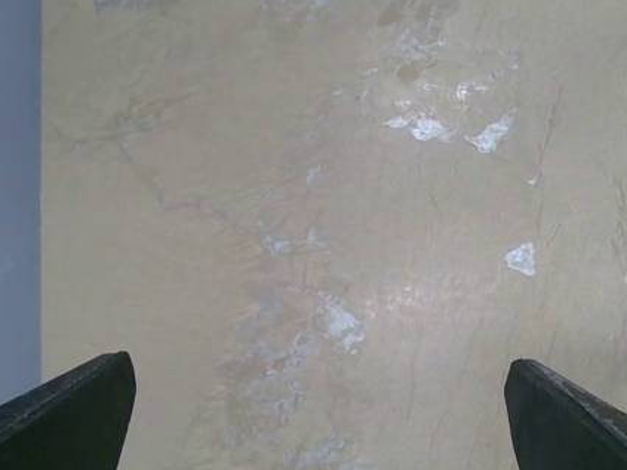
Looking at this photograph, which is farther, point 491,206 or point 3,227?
point 3,227

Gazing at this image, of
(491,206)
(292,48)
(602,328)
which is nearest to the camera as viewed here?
(602,328)

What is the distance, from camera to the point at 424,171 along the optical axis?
1.200ft

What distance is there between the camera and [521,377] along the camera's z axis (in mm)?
132

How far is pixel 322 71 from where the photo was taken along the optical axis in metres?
0.399

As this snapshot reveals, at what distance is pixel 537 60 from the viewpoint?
34.7 centimetres

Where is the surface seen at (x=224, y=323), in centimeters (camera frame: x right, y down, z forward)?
(-5.6, 5.7, 40.9)

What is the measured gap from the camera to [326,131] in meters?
0.393

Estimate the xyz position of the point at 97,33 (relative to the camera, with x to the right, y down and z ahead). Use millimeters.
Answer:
(-155, -144, 474)

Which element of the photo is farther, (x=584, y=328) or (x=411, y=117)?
(x=411, y=117)

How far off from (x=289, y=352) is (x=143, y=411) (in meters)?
0.115

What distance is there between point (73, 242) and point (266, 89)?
0.178 metres

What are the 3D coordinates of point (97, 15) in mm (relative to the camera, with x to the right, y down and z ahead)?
(-155, -158, 476)

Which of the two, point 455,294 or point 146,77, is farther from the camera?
point 146,77

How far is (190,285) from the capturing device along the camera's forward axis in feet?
1.383

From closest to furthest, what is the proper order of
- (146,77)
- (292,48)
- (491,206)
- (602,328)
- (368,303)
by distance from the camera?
(602,328) < (491,206) < (368,303) < (292,48) < (146,77)

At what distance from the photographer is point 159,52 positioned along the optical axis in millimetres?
450

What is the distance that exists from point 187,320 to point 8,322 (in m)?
0.149

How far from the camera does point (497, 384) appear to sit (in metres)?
0.337

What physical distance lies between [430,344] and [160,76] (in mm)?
257

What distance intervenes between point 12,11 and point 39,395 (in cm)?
46.7

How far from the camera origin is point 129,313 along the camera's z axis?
43.9 centimetres

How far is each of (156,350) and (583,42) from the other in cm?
31.9
